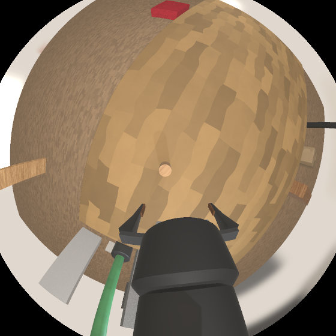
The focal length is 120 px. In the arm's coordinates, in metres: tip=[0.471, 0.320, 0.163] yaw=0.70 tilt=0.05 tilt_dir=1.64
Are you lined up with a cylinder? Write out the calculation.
Cylinder: at (165, 169)
Spot straight below the gripper: (170, 170)
Offset right in the image ≈ -0.014 m
Offset up in the image ≈ 0.016 m
Image right, in the arm's axes = (cos(yaw), sin(yaw)) = (cos(0.70), sin(0.70)) = (0.765, 0.644)
Image up, in the arm's axes = (-sin(yaw), cos(yaw)) = (-0.644, 0.765)
Move = offset right × image right + offset up × image up = -0.014 × (0.765, 0.644) + 0.016 × (-0.644, 0.765) = (-0.021, 0.003) m
New position = tip + move = (0.471, 0.320) + (-0.021, 0.003) = (0.450, 0.323) m
Length of the move = √((-0.021)² + 0.003²) = 0.021 m
Lined up (within 0.02 m)? 0.021 ≥ 0.02, so no
